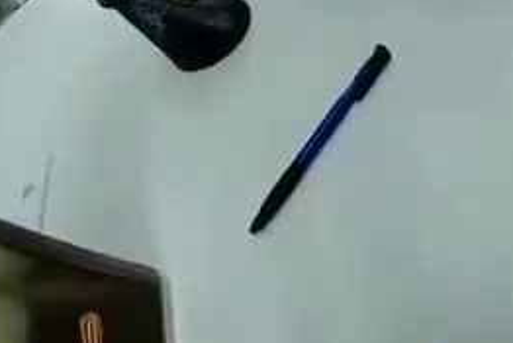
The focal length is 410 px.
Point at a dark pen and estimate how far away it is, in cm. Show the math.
Pixel: (380, 57)
Endpoints: (250, 233), (387, 49)
Size in the image = sqrt((387 - 250)^2 + (233 - 49)^2) = 229 px
Actual size: about 15.0 cm
Distance = focal length * actual size / size in the image = 410 * 15.0 / 229 = 26.9 cm
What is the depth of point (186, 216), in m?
0.286
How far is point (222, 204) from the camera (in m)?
0.278
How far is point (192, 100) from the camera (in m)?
0.326
